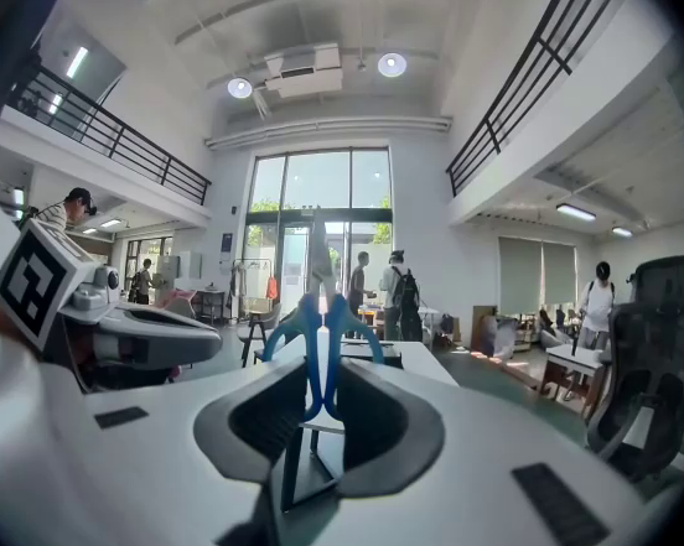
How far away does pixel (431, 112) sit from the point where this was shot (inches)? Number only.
140.7

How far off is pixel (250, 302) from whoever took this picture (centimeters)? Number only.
409.2

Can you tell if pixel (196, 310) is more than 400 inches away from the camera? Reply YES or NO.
NO.

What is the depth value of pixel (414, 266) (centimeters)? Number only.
367.0

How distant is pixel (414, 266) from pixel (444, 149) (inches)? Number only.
118.1

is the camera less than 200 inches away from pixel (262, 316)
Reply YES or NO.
YES.

